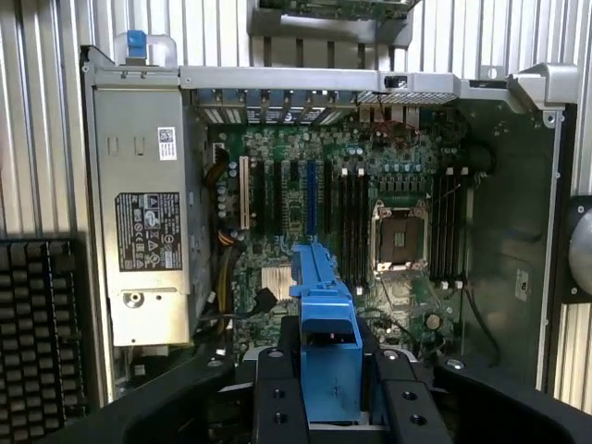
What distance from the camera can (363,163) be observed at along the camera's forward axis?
0.46 m

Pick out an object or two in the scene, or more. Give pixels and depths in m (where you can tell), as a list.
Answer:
- motherboard [370, 184]: 0.463 m
- disk [323, 296]

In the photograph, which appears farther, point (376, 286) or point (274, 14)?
point (376, 286)

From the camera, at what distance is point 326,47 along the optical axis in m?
0.45

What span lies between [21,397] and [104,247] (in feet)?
0.96

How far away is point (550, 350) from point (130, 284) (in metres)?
0.39

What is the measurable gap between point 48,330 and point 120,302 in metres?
0.20

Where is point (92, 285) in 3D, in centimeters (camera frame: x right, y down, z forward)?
(-25.8, 7.5, 45.8)

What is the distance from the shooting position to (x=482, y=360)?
1.482ft

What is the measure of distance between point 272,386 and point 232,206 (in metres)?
0.36

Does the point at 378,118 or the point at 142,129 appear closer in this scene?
the point at 142,129

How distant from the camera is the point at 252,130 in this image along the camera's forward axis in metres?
0.44

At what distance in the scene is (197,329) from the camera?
399 millimetres

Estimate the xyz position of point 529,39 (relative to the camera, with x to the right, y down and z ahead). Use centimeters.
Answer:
(31.4, -25.1, 48.4)

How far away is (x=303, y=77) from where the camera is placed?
11.43 inches

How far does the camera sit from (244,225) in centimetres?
43.7

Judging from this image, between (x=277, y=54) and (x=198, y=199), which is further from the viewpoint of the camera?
(x=277, y=54)

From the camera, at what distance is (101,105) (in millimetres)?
278
